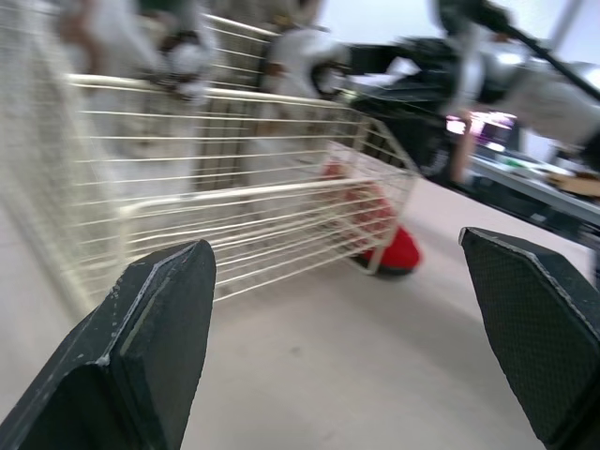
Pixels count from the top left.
### Out of the spot at (x=283, y=74) and the spot at (x=181, y=54), which one is the farther away? Answer in JSON.
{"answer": "spot at (x=283, y=74)"}

### Compared with the spot at (x=528, y=252), is the spot at (x=439, y=51) closer to the camera? Answer in JSON.
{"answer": false}

### depth of the spot at (x=387, y=352)
(in cm) No need to be exact. Answer in JSON.
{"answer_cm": 26}

### From where this photo was taken, how far away is the spot at (x=414, y=55) in cm? No need to be exact. Answer in JSON.
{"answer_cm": 30}

### Looking at this photo, what's the depth of the spot at (x=294, y=177) in cm? No need to be exact. Answer in JSON.
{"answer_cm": 32}

